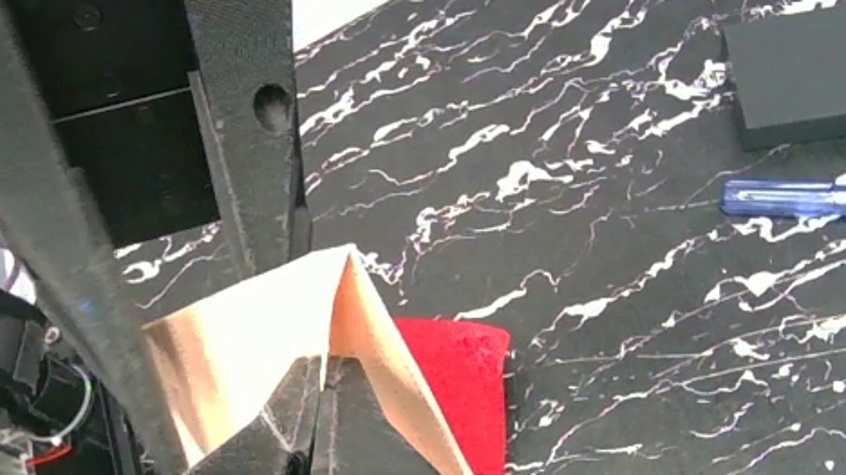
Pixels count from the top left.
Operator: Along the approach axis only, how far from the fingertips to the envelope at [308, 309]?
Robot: 6 mm
